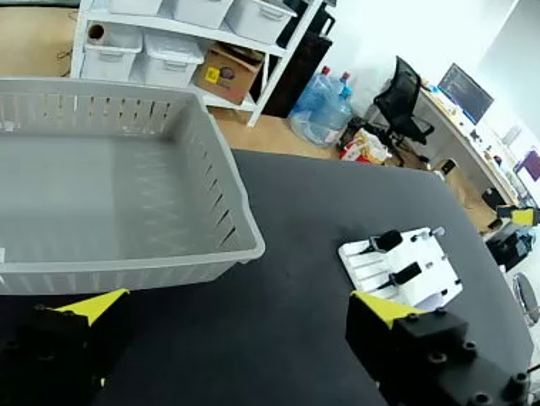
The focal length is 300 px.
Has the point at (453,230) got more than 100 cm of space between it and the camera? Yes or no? No
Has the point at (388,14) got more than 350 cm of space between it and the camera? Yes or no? No
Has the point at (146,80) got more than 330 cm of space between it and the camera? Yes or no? No
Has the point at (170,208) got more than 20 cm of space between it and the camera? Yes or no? Yes
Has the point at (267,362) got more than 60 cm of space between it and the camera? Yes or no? No
